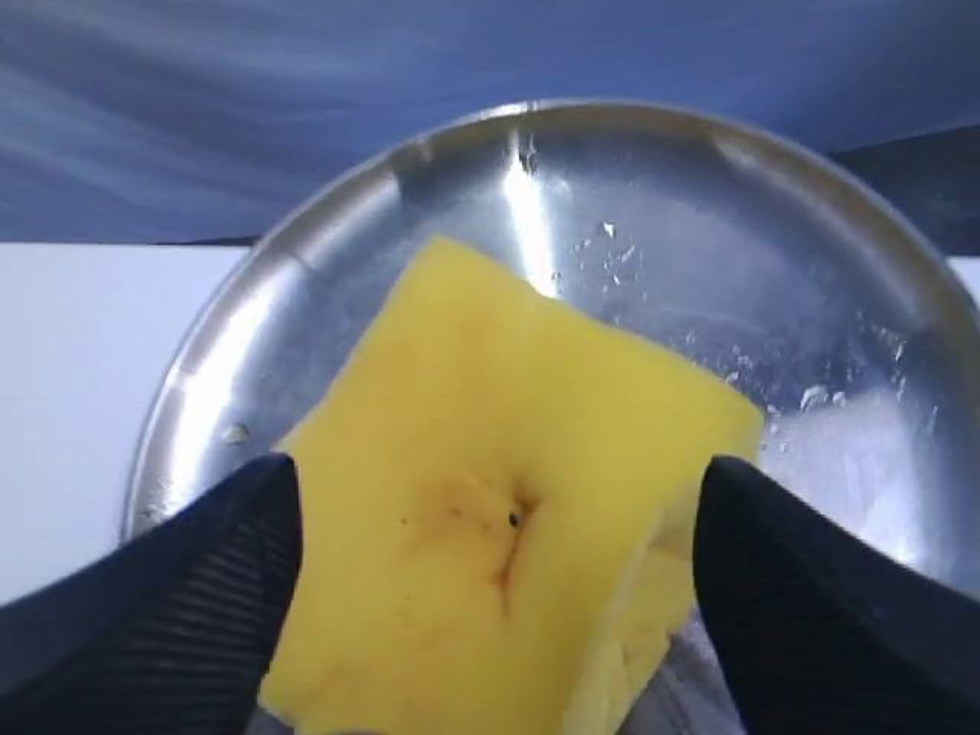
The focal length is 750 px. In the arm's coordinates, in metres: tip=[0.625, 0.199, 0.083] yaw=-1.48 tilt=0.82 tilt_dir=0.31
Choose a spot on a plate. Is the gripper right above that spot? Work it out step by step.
Plate: at (689, 228)
Spot straight below the gripper: (538, 586)
Gap right in the picture ≈ 0.046 m
Gap up in the picture ≈ 0.125 m
Picture right, in the arm's axes = (cos(yaw), sin(yaw)) = (cos(-1.48), sin(-1.48)) = (0.091, -0.996)
Picture up, in the arm's axes = (-sin(yaw), cos(yaw)) = (0.996, 0.091)
Move = gap right * picture right + gap up * picture up = 0.046 * (0.091, -0.996) + 0.125 * (0.996, 0.091) = (0.129, -0.034) m
Goal = tip + move = (0.625, 0.199) + (0.129, -0.034) = (0.754, 0.165) m
Distance to move = sqrt(0.129^2 + (-0.034)^2) = 0.133 m
Lined up (within 0.02 m)? 0.133 >= 0.02, so no
